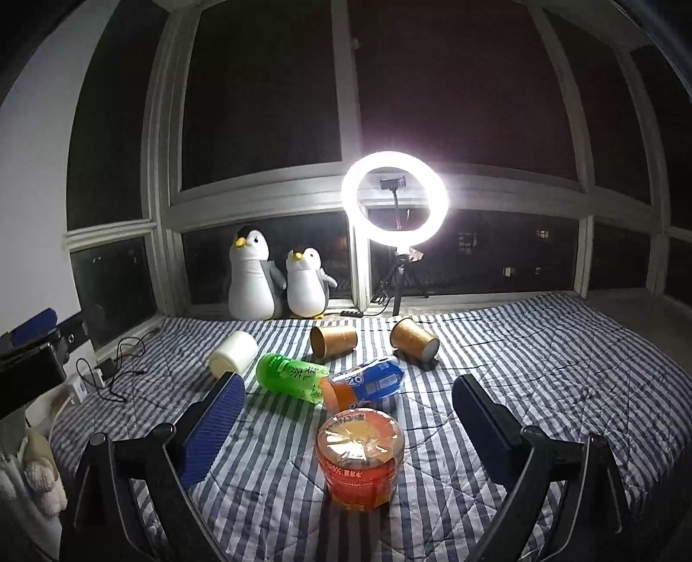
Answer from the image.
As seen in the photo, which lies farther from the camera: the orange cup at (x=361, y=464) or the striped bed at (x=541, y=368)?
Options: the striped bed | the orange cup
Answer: the striped bed
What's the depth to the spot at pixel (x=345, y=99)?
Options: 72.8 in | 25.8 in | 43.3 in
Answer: 25.8 in
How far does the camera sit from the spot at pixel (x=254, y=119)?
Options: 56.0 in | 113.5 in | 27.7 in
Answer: 27.7 in
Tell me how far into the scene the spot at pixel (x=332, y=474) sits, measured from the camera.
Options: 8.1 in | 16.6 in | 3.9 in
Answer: 8.1 in
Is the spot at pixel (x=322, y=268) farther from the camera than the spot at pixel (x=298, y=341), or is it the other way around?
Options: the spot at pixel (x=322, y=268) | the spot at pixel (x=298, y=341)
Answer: the spot at pixel (x=322, y=268)
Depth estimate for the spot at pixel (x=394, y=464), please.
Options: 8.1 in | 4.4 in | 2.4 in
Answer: 8.1 in
